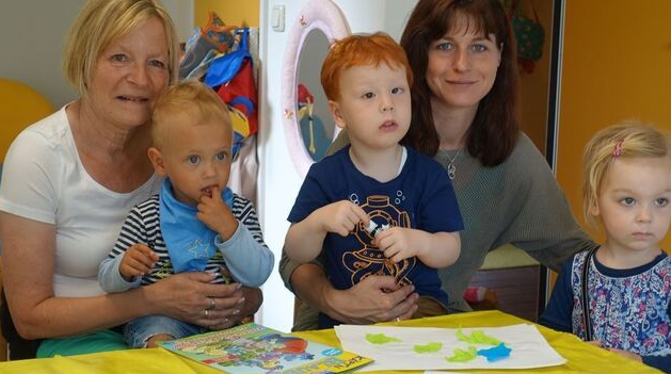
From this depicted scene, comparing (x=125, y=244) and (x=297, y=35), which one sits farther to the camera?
(x=297, y=35)

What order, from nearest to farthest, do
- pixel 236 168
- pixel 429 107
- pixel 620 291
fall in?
pixel 620 291 < pixel 429 107 < pixel 236 168

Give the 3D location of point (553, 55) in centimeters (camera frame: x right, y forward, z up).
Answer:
(95, 377, 57)

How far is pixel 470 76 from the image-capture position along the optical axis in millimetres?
1984

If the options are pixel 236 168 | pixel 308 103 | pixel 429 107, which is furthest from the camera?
pixel 236 168

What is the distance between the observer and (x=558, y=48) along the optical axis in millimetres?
3730

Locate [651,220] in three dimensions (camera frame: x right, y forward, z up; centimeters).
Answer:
(57, 158, -6)

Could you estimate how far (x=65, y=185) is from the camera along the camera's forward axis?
178 centimetres

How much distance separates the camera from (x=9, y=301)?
1.76m

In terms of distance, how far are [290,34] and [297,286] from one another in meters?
2.28

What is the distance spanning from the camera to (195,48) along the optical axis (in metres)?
4.61

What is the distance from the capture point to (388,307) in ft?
5.46

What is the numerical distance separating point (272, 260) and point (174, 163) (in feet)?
0.91

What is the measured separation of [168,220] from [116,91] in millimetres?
305

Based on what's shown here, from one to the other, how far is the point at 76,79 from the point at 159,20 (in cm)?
21

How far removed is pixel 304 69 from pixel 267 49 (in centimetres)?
66

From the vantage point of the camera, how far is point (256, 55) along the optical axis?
14.9 feet

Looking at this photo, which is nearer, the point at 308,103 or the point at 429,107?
the point at 429,107

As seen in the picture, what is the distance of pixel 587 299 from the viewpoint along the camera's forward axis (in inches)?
64.8

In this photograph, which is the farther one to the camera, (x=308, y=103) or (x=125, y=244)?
(x=308, y=103)

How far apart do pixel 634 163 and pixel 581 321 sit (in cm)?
32

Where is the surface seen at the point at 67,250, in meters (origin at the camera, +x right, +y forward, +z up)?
(-0.55, 1.79, -0.13)

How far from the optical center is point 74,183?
1.79m
